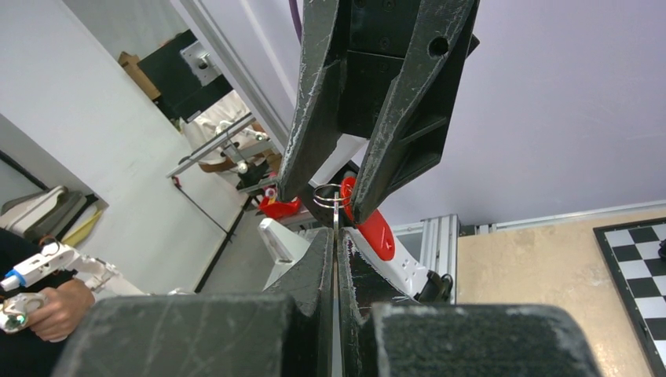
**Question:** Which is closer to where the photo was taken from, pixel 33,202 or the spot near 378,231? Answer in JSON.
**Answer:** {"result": "spot near 378,231"}

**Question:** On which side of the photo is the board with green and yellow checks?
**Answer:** Right side, but its checks are black and white.

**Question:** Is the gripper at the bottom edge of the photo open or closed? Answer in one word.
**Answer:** Closed

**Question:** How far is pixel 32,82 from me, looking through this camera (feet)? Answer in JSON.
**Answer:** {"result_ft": 6.7}

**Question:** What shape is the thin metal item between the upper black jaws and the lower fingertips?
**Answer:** It is a round ring.

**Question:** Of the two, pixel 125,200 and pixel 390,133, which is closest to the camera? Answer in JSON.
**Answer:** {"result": "pixel 390,133"}

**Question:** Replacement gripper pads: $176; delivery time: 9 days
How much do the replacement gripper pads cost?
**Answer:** $176

